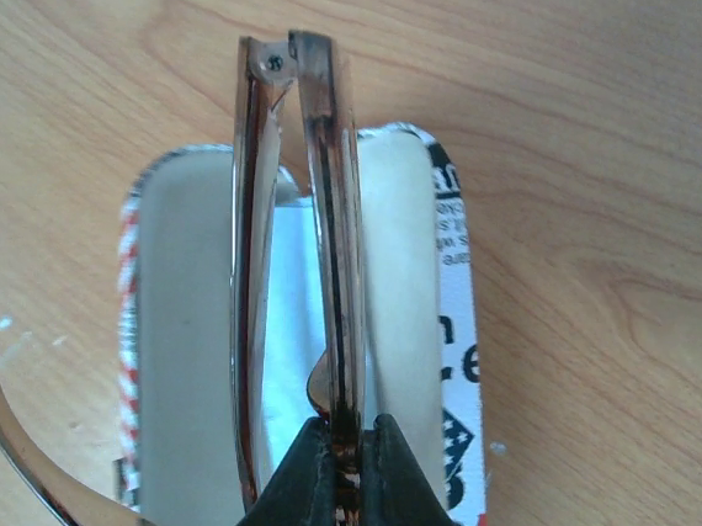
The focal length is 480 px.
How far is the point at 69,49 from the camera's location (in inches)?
7.71

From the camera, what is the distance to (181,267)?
0.130 m

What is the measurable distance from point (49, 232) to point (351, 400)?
17.2 centimetres

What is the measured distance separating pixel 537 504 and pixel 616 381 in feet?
0.151

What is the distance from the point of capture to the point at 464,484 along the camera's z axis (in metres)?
0.116

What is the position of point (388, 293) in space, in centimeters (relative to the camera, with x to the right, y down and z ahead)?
(0.9, 0.7, 11.6)

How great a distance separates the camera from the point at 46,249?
7.78 inches

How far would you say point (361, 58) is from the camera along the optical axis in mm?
167

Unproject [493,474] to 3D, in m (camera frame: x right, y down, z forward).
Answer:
(0.046, 0.068, 0.155)

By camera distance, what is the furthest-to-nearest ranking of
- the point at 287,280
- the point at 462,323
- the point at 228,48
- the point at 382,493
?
the point at 228,48
the point at 287,280
the point at 462,323
the point at 382,493

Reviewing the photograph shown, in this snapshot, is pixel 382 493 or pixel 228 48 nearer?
pixel 382 493

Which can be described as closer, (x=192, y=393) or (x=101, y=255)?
(x=192, y=393)

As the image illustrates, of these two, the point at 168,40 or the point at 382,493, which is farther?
the point at 168,40

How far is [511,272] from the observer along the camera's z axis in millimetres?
154

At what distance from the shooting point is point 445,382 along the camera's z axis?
11.3 centimetres

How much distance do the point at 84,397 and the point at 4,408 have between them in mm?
41

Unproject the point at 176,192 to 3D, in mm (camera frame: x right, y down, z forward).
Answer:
(-47, -19, 129)

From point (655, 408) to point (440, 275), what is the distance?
3.46 inches

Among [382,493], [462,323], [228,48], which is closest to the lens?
[382,493]

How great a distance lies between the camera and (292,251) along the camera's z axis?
141 mm

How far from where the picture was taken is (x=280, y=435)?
0.448ft

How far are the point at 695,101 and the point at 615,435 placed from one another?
102mm

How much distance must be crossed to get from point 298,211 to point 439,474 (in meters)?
0.080
